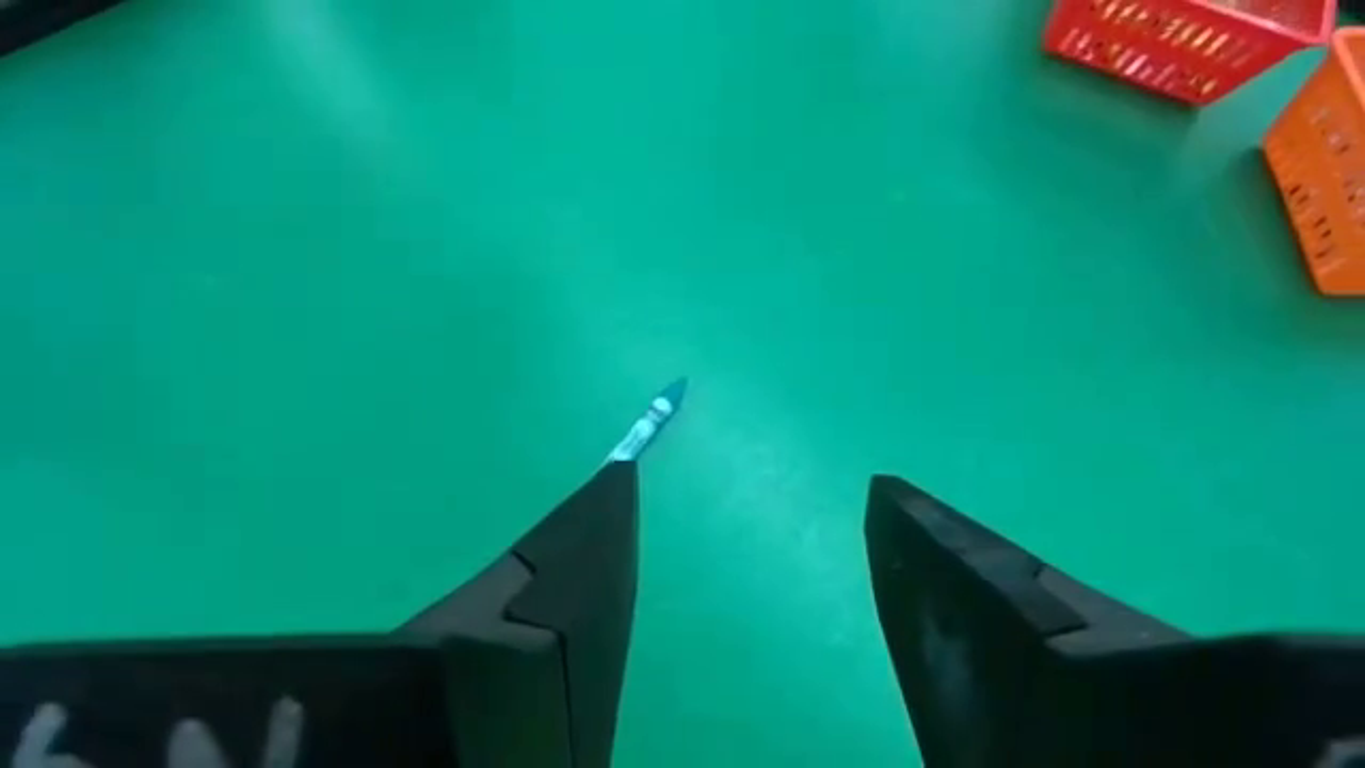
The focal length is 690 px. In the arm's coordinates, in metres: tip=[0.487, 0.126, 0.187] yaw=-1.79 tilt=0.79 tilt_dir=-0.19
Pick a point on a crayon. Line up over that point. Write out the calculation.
Crayon: at (643, 423)
Where the gripper would land: (724, 619)
Gap right in the image ≈ -0.032 m
Gap up in the image ≈ 0.075 m
Image right, in the arm's axes = (cos(yaw), sin(yaw)) = (cos(-1.79), sin(-1.79)) = (-0.217, -0.976)
Image up, in the arm's axes = (-sin(yaw), cos(yaw)) = (0.976, -0.217)
Move = gap right × image right + gap up × image up = -0.032 × (-0.217, -0.976) + 0.075 × (0.976, -0.217) = (0.080, 0.015) m
New position = tip + move = (0.487, 0.126) + (0.080, 0.015) = (0.567, 0.141) m
Distance to move = √(0.080² + 0.015²) = 0.081 m
Lined up to begin with (within 0.02 m)? 0.081 ≥ 0.02, so no
